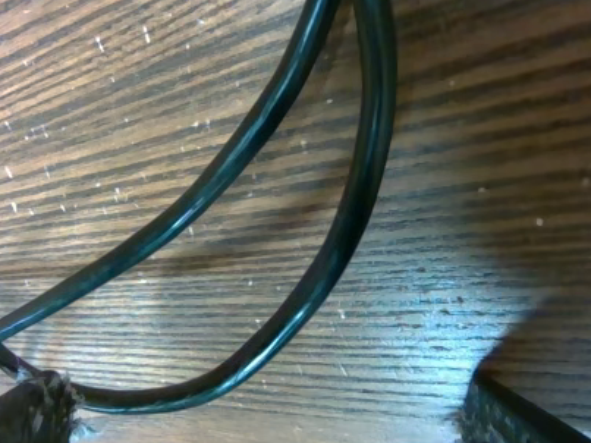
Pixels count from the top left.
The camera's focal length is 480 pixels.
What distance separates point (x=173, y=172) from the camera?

Roughly 10.5 centimeters.

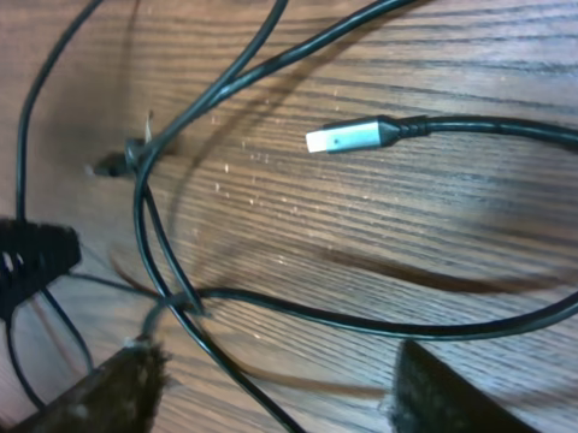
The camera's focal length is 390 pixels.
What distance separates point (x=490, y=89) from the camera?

Roughly 12.0 centimeters.

